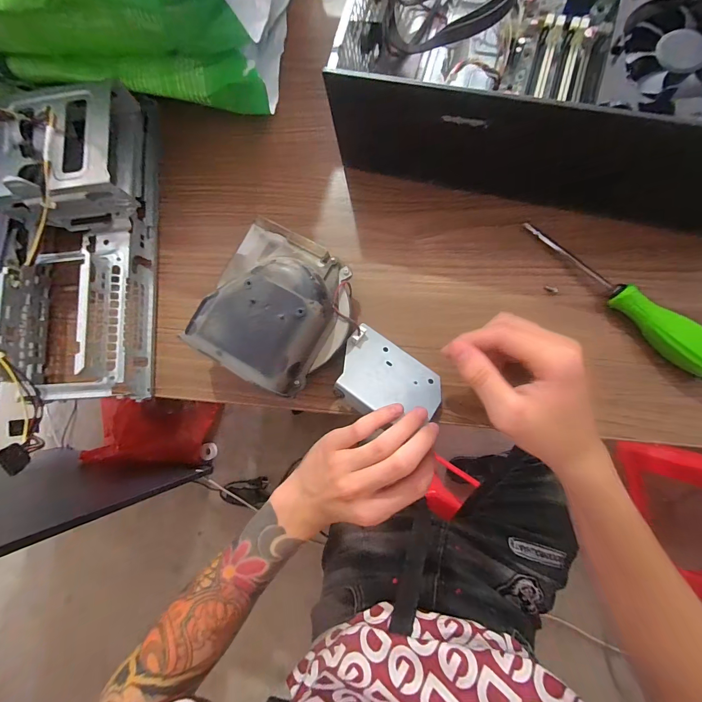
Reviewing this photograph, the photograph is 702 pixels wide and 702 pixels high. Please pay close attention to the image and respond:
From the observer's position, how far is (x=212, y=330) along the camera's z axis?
0.265m

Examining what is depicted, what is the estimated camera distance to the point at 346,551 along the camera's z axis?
49.0 cm

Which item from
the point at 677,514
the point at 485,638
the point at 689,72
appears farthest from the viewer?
the point at 677,514

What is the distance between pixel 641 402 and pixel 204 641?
1.359ft

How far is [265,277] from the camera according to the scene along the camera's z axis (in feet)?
0.868

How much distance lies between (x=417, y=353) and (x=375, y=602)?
1.032ft

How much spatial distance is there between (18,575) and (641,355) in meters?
1.772

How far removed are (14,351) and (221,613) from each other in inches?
11.63

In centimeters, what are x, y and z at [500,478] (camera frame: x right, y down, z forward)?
(22.4, 19.1, 51.3)

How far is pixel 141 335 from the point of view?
0.338 m

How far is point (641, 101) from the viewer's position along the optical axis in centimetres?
24.0

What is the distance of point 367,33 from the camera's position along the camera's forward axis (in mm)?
293

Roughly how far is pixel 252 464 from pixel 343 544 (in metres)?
0.663

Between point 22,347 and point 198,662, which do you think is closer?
point 198,662

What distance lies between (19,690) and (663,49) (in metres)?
2.213

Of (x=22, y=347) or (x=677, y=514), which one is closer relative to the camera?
(x=22, y=347)

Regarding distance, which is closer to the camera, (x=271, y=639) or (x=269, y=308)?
(x=269, y=308)

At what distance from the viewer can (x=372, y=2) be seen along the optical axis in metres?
0.292

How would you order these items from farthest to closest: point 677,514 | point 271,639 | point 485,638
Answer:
point 271,639 > point 677,514 > point 485,638

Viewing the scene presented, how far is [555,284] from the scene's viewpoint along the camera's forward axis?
298mm

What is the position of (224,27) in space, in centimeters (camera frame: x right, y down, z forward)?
(-10.6, -27.1, 28.6)

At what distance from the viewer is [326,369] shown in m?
0.313

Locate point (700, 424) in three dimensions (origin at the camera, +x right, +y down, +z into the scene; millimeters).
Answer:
(280, 59, 274)
